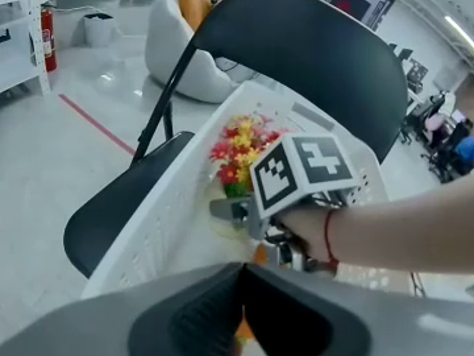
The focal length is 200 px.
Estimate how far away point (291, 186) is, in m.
0.17
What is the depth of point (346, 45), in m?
0.31
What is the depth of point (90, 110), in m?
0.93
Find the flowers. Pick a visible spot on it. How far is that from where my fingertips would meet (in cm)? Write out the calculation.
Where the fingertips would meet: pixel (253, 255), depth ≈ 11.0 cm
Flowers: pixel (237, 152), depth ≈ 25.8 cm
Forward = object depth - fingertip depth = 25.8 - 11.0 = 14.8 cm
Right of the fingertips ≈ -1.0 cm
Down from the fingertips ≈ -6.9 cm
Total distance = √(forward² + right² + down²) = √(14.8² + (-1.0)² + (-6.9)²) = 16.4 cm
